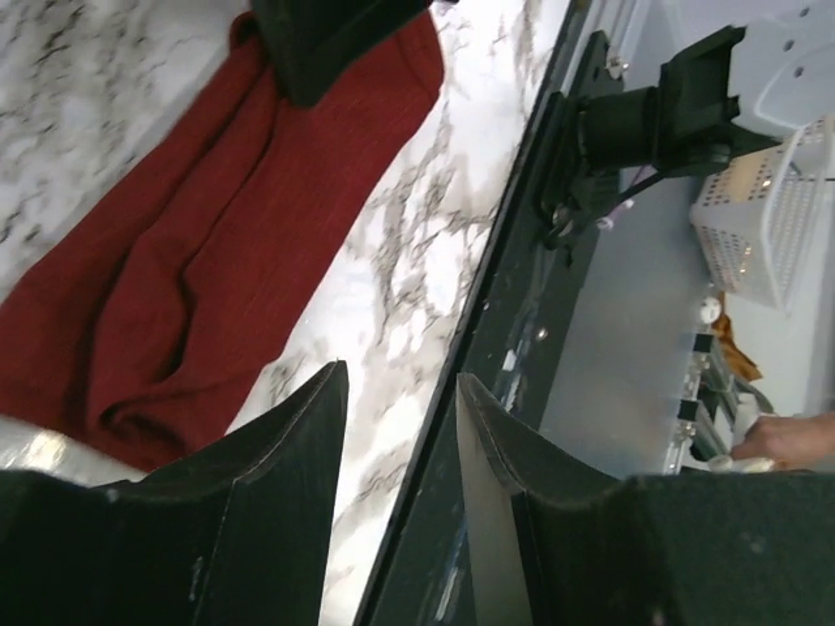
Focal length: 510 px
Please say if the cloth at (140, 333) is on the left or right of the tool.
left
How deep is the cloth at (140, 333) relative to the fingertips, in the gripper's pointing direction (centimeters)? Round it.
3 centimetres
